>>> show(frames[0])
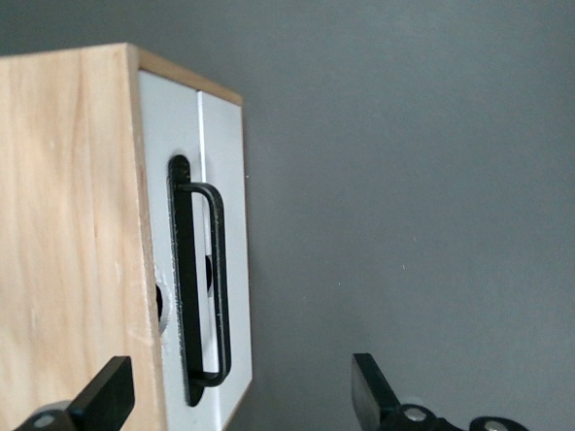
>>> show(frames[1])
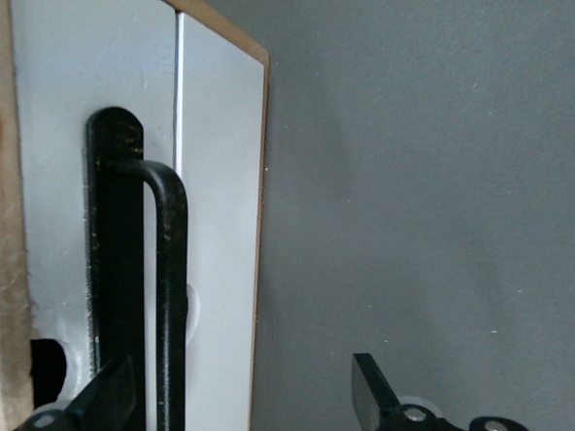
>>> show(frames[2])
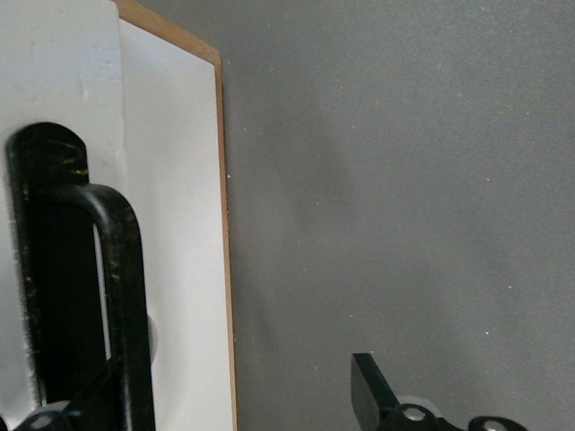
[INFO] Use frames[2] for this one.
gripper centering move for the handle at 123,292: 3.7 cm to the left, 4.7 cm up.
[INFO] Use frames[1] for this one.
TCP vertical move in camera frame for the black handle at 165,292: Up.
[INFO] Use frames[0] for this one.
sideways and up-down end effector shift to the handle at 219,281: 2.6 cm to the left, 1.8 cm up.
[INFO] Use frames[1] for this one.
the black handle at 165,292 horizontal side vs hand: Left.
